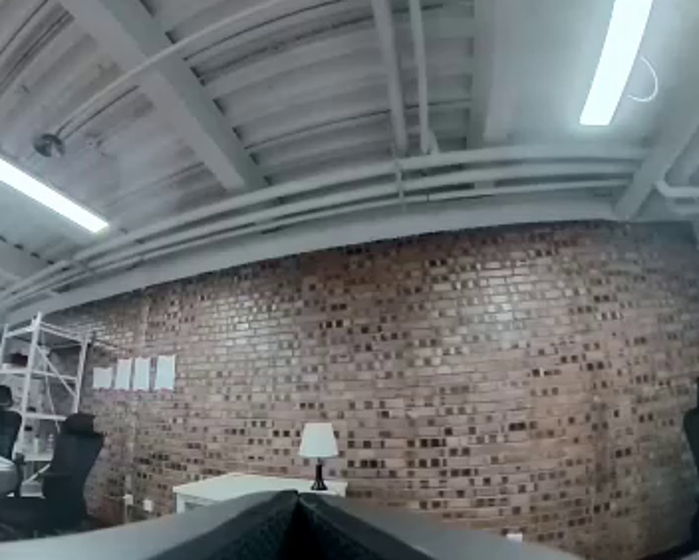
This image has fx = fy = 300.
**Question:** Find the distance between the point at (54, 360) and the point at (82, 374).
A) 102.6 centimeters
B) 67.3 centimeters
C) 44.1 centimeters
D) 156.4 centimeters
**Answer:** B)

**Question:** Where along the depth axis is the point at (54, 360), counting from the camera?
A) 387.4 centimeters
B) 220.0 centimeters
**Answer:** B)

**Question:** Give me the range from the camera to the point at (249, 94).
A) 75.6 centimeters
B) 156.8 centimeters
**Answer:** B)

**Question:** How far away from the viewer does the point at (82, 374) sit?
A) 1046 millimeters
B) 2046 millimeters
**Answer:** B)

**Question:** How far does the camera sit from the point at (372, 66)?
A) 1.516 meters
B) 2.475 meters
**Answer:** A)

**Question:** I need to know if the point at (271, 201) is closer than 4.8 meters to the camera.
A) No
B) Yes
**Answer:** B)

